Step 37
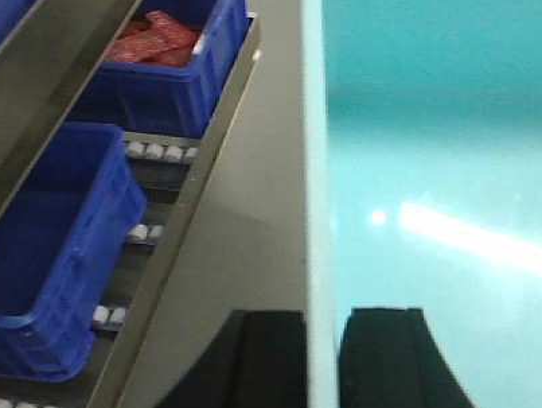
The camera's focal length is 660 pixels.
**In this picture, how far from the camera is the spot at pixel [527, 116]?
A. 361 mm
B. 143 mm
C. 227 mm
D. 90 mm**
C.

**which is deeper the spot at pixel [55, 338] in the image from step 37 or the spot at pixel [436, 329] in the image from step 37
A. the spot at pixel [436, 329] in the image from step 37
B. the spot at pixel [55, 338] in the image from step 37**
B.

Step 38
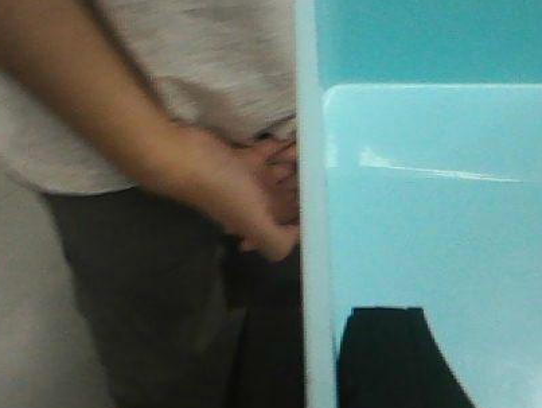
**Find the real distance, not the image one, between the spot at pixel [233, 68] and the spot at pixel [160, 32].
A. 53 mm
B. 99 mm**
A.

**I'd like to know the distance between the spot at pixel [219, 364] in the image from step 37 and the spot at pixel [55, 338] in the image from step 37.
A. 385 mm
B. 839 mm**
B.

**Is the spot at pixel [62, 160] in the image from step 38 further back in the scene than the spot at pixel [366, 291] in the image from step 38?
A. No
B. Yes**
B.

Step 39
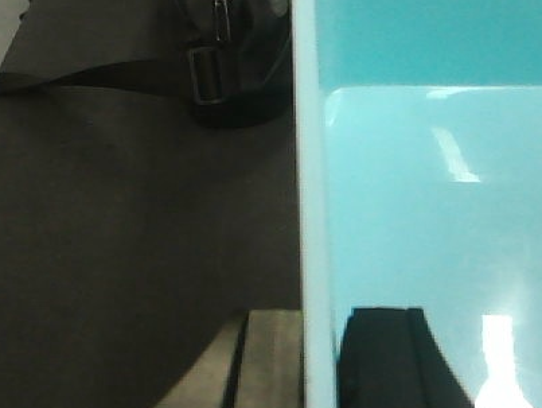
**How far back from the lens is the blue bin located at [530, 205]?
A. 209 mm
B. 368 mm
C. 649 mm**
A.

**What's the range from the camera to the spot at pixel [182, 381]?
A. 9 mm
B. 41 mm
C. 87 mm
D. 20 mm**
C.

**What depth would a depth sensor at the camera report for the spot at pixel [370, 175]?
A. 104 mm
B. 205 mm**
B.

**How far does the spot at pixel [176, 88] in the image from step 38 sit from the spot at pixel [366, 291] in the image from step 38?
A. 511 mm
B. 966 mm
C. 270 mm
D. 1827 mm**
C.

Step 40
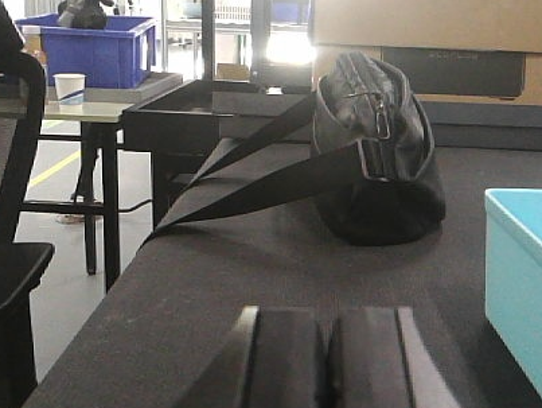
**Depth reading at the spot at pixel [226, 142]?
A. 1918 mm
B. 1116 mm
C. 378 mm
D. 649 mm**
B.

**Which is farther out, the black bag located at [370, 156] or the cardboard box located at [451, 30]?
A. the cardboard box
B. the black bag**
A.

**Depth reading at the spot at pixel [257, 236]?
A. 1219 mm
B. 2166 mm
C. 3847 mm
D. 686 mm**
D.

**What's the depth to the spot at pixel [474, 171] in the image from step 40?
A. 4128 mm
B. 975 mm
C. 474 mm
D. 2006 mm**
B.

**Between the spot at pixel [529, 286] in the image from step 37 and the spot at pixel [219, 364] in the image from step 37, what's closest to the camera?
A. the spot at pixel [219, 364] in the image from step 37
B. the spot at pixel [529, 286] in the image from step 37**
A.

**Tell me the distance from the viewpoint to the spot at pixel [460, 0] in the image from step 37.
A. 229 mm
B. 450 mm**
A.

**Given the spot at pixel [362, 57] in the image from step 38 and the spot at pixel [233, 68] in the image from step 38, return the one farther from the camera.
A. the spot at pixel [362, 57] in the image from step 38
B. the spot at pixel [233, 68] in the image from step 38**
B.

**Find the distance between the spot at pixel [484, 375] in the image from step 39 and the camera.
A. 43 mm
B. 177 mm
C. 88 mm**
B.

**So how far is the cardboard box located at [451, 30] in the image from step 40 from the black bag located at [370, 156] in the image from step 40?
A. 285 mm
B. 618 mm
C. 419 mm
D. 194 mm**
B.

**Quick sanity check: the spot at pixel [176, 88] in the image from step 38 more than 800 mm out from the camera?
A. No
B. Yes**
A.

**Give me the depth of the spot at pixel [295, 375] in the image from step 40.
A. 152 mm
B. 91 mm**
B.

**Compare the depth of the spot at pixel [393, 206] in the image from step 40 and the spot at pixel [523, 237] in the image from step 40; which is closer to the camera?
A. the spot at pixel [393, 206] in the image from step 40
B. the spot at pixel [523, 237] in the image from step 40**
B.

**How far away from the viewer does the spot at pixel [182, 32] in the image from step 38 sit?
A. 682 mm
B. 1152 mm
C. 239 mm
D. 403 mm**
D.

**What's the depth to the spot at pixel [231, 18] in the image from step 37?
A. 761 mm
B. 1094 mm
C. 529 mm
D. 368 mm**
B.

